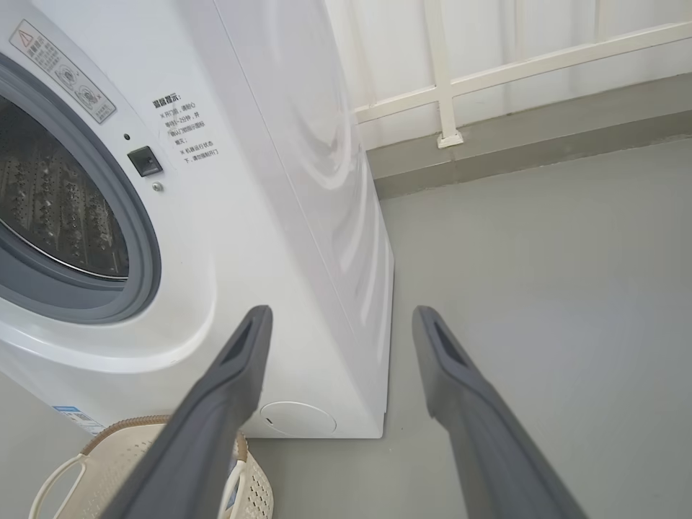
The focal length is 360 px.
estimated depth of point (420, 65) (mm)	860
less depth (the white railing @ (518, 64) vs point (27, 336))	point (27, 336)
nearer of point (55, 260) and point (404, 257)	point (55, 260)
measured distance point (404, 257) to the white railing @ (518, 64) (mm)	524
